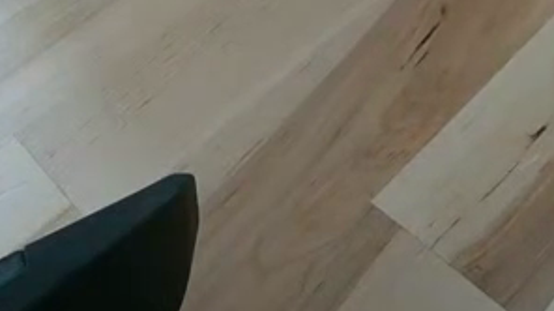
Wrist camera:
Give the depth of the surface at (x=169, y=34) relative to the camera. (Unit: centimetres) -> Roughly 18.9 centimetres from the viewpoint.
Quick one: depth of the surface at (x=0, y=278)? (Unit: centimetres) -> About 7.6 centimetres from the camera.
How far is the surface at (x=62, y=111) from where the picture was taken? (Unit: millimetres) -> The depth is 181 millimetres.
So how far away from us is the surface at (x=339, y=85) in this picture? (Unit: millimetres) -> Around 165 millimetres.
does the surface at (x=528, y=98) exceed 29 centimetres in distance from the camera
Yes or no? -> No.
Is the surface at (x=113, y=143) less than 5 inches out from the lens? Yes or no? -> No.
